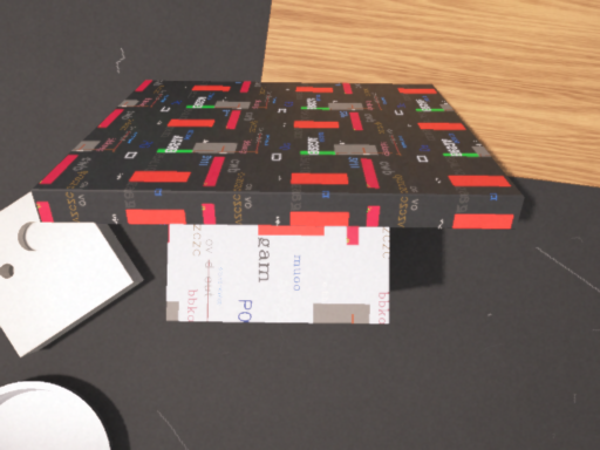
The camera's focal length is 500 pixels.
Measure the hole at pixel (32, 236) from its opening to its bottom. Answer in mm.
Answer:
~6 mm
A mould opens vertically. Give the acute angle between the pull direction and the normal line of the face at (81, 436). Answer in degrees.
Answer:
~0 degrees
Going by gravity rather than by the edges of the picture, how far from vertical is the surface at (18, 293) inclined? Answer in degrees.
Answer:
~90 degrees
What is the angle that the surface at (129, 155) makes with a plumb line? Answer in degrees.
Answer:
~34 degrees
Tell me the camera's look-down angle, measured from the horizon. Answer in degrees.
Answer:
~87 degrees
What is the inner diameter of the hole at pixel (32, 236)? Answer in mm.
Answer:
~18 mm
